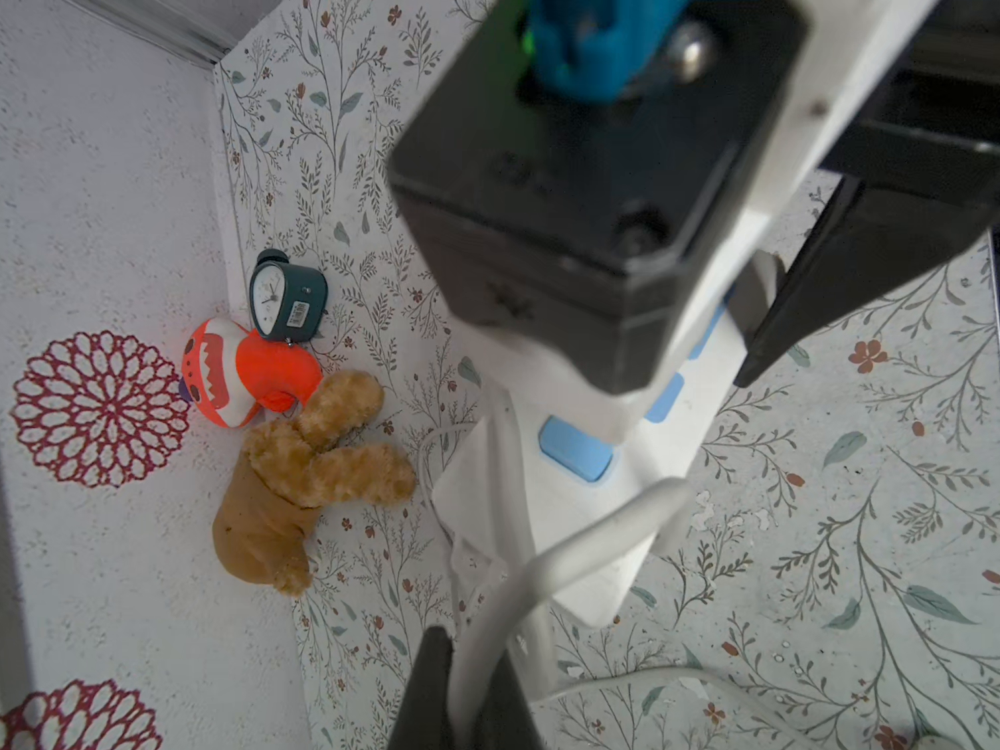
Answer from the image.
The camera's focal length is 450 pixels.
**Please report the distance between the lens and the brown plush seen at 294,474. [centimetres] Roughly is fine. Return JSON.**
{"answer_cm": 48}

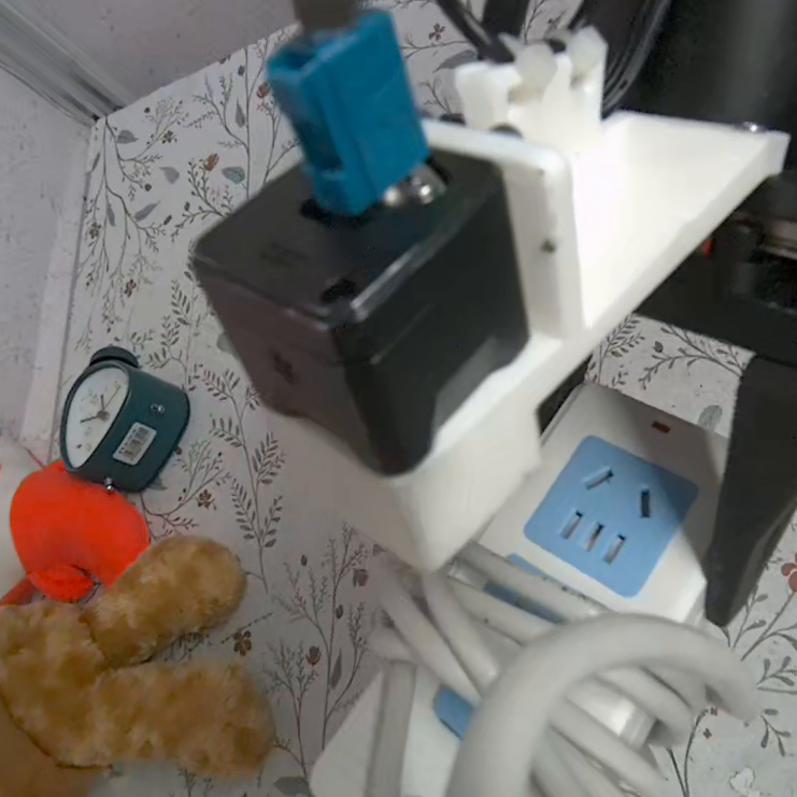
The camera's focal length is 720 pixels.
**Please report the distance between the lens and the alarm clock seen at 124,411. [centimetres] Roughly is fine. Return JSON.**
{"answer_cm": 53}

